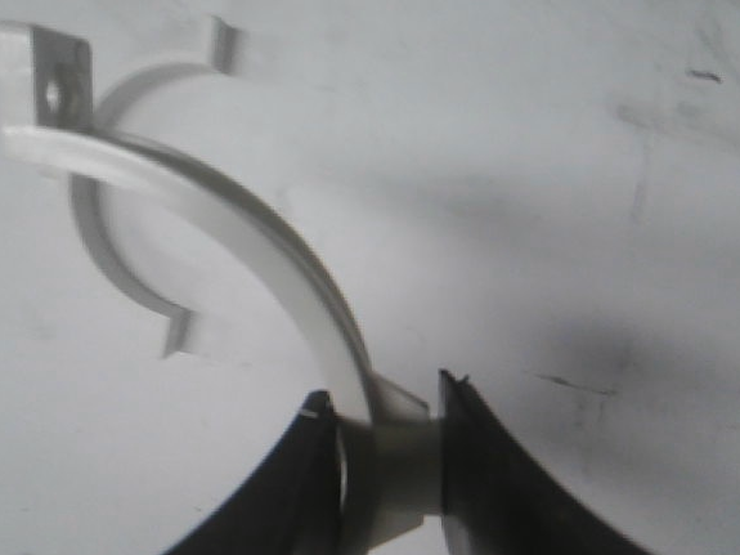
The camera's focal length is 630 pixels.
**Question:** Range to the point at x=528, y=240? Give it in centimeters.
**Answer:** Estimated at 28.6 cm.

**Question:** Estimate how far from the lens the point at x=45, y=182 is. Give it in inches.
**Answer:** 12.0 in from the camera.

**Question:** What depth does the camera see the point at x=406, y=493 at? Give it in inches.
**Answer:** About 4.3 in from the camera.

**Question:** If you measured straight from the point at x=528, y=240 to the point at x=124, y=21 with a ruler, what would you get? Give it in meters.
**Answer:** Somewhere around 0.210 m.

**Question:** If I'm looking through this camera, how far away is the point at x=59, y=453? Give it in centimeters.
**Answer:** It's 31.8 cm away.

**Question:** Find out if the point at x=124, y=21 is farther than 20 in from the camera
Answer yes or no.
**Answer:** No

